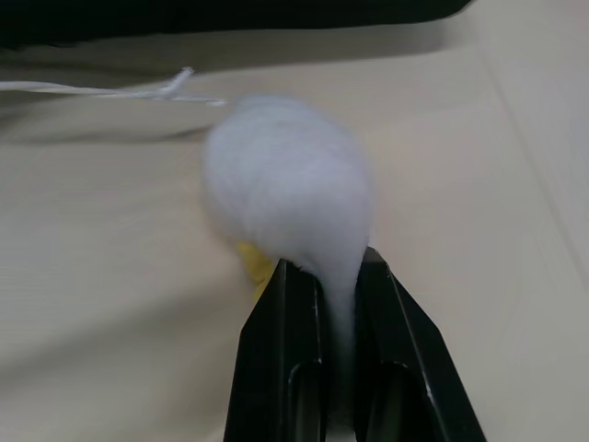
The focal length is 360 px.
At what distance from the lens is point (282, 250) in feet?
0.24

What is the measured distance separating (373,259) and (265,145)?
3.6cm

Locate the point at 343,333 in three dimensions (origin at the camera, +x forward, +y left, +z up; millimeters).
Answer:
(67, -8, -21)

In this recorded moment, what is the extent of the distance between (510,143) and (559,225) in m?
0.05

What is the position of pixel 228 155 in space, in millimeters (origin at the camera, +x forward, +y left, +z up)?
(90, 17, 17)

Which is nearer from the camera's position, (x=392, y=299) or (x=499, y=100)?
(x=392, y=299)

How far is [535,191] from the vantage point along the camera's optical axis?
0.18 meters

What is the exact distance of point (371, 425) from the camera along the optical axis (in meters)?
0.06

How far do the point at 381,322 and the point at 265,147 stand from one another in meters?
0.05

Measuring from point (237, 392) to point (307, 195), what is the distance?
37 millimetres

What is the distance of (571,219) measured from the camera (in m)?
0.18

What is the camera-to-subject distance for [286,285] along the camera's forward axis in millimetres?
66

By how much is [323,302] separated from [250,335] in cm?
1.5

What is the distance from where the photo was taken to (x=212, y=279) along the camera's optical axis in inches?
3.83

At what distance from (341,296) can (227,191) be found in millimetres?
40

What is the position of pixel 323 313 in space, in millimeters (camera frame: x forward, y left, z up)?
(65, -5, -17)

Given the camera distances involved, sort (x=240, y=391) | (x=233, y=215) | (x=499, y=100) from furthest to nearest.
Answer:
(x=499, y=100)
(x=233, y=215)
(x=240, y=391)

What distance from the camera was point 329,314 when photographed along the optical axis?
0.221 feet

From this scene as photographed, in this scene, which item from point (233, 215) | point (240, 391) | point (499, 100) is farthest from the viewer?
point (499, 100)

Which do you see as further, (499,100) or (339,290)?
(499,100)

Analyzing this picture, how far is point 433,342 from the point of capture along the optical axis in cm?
6.2

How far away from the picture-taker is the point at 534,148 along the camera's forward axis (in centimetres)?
18.7
